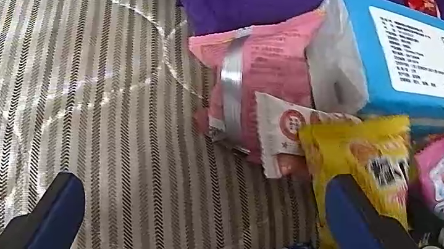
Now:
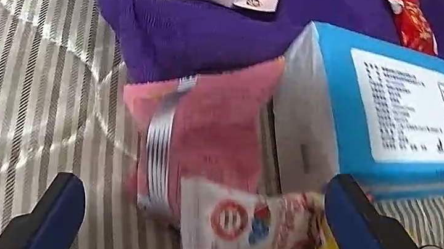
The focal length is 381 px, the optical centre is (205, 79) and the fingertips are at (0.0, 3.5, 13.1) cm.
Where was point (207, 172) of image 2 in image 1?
[271, 92]
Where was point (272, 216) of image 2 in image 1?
[323, 124]
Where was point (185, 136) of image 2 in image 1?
[252, 65]
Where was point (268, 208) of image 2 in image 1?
[320, 119]
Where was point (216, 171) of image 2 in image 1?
[276, 92]
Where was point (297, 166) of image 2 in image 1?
[332, 99]
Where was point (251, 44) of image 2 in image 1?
[289, 4]
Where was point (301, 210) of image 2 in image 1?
[343, 122]
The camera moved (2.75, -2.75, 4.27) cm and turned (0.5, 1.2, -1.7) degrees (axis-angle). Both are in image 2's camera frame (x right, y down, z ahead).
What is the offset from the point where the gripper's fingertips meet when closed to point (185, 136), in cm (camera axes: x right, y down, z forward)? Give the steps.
Same point in image 1: (252, 65)
Lens distortion: small
With the camera's turn undone = (252, 65) rotated by (-0.5, -1.2, 1.7) degrees = (244, 70)
Shift in y = 70 - 136 = -66 px
Pixels from centre = 70 - 79 = -9 px
Depth = (focal length * move down - pixels from centre * move ahead) / shift = (381 * (-2.75) - (-9) * 4.27) / (-66) = (-1047.75 - (-38.43)) / (-66) = -1009.32 / (-66) = 15.3 cm
Right of the camera = (x - centre x) * depth / focal length = (185 - 205) * 15.3 / 381 = -0.8 cm
Down from the camera = (y - centre y) * depth / focal length = (136 - 79) * 15.3 / 381 = 2.3 cm
Offset = (right, down, depth) - fingertips = (-0.8, 2.3, 15.3) - (0.0, 3.5, 13.1) = (-0.8, -1.2, 2.2) cm
Between the fingers? no
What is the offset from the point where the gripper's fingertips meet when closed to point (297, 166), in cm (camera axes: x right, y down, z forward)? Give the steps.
Same point in image 1: (332, 99)
Lens distortion: small
With the camera's turn undone = (332, 99) rotated by (-0.5, -1.2, 1.7) degrees = (323, 106)
Shift in y = 106 - 166 = -60 px
Pixels from centre = 106 - 79 = 27 px
Depth = (focal length * move down - pixels from centre * move ahead) / shift = (381 * (-2.75) - 27 * 4.27) / (-60) = (-1047.75 - 115.29) / (-60) = -1163.04 / (-60) = 19.4 cm
Right of the camera: about 4.9 cm
Down from the camera: about 4.6 cm
Offset = (right, down, depth) - fingertips = (4.9, 4.6, 19.4) - (0.0, 3.5, 13.1) = (4.9, 1.1, 6.3) cm
Between the fingers? no
